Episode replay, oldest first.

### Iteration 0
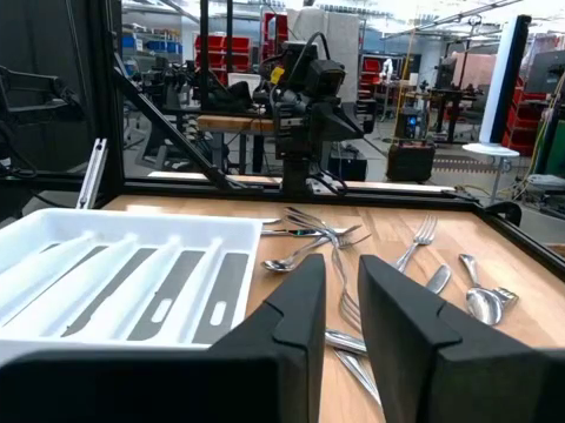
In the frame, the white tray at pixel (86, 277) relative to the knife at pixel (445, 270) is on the left.

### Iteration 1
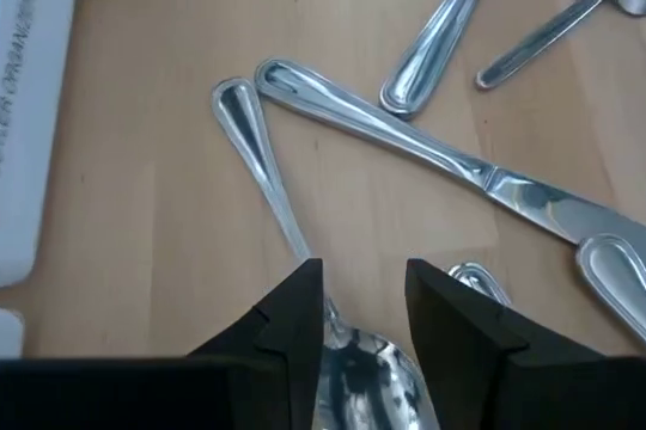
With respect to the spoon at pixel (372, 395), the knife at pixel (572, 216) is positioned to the right in the frame.
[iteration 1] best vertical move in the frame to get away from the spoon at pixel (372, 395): up

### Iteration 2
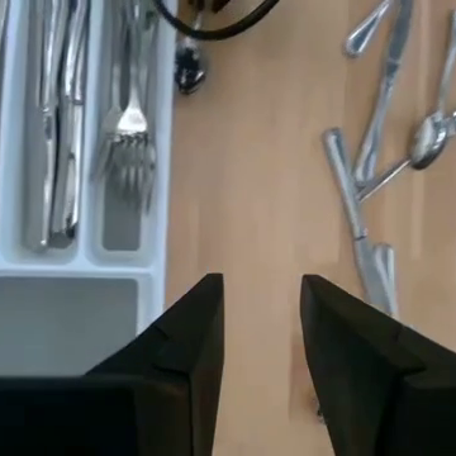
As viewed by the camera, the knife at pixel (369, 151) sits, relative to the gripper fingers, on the right.
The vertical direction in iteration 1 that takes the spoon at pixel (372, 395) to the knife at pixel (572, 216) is up.
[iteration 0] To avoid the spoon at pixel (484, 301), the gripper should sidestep left.
